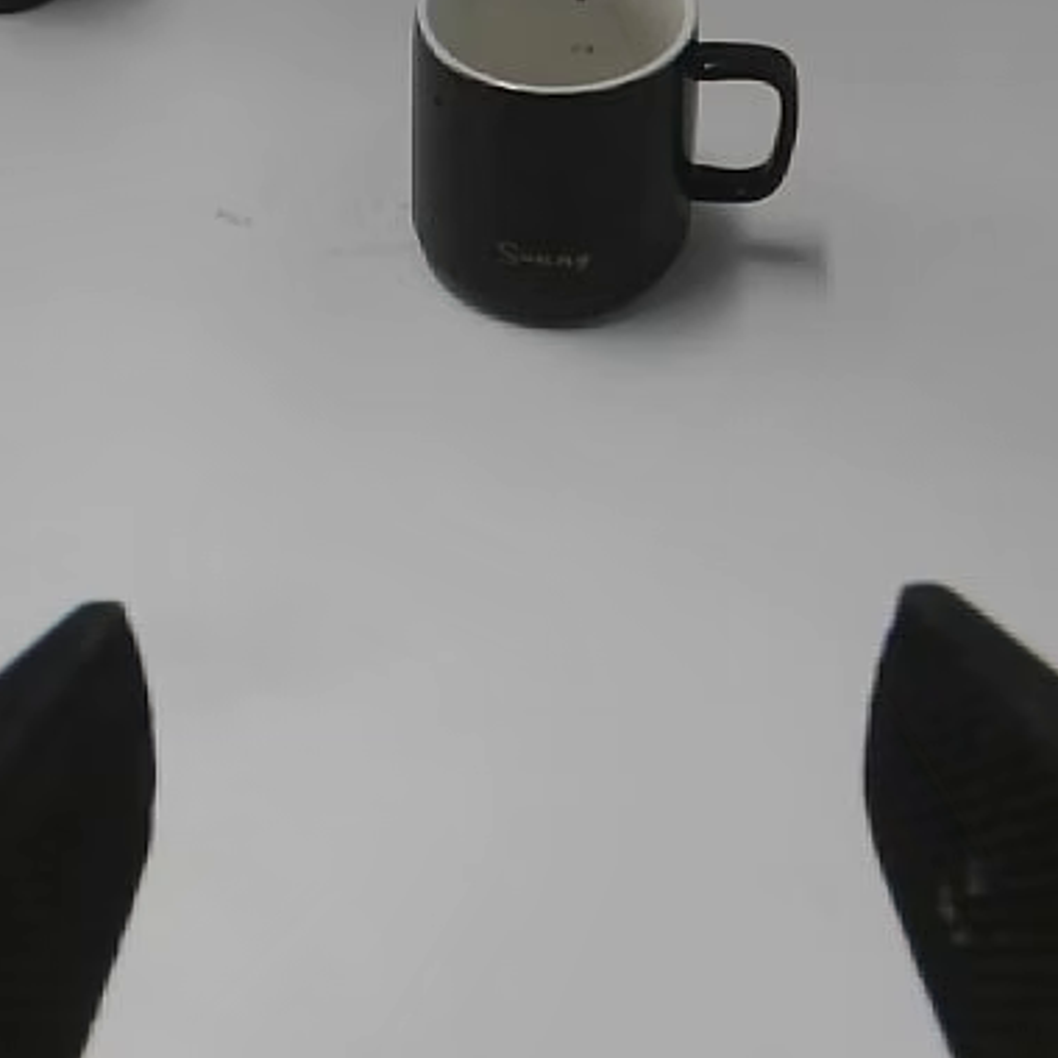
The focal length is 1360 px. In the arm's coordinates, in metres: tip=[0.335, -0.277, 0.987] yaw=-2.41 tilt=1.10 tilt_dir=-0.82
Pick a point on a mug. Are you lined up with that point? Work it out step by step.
Mug: pixel (566, 59)
Spot straight below the gripper: below the image
Offset right in the image ~ 0.016 m
Offset up in the image ~ 0.310 m
Image right, in the arm's axes = (cos(yaw), sin(yaw)) = (cos(-2.41), sin(-2.41)) = (-0.744, -0.668)
Image up, in the arm's axes = (-sin(yaw), cos(yaw)) = (0.668, -0.744)
Move = offset right * image right + offset up * image up = 0.016 * (-0.744, -0.668) + 0.310 * (0.668, -0.744) = (0.195, -0.241) m
Target = tip + move = (0.335, -0.277) + (0.195, -0.241) = (0.530, -0.518) m
Length of the move = sqrt(0.195**2 + (-0.241)**2) = 0.310 m
Lined up (within 0.02 m)? 0.310 >= 0.02, so no
